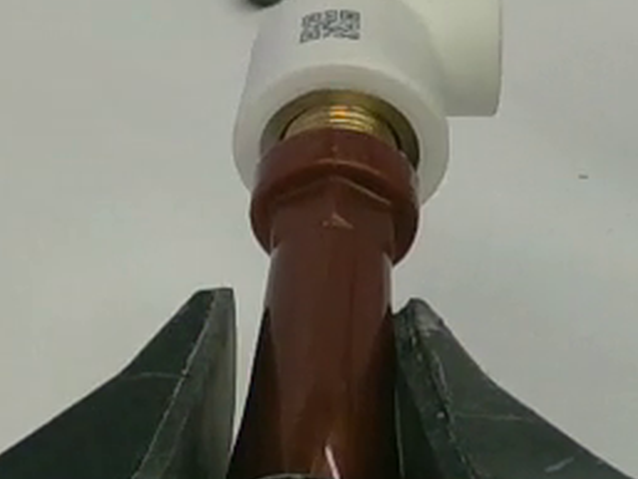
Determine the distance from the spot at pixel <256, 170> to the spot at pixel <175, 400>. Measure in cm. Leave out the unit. 6.2
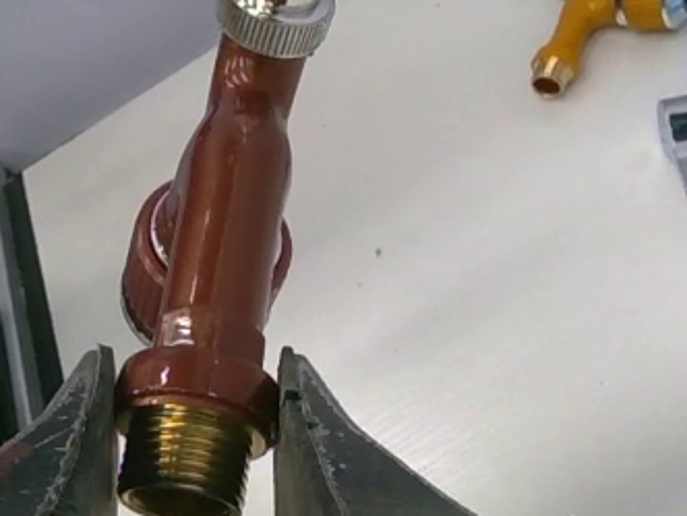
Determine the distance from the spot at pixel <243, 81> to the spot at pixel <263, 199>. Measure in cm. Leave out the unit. 2.8
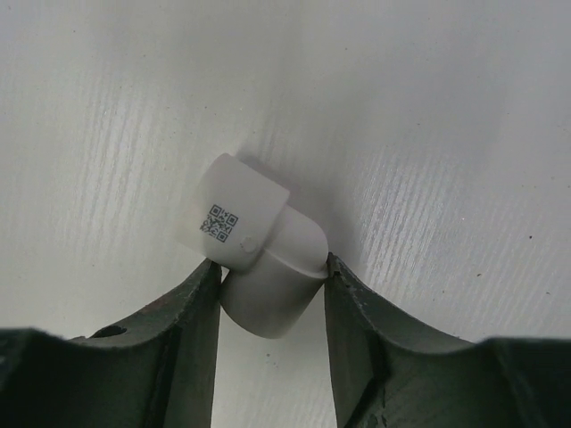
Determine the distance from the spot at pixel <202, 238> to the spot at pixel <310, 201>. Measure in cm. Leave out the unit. 5.5
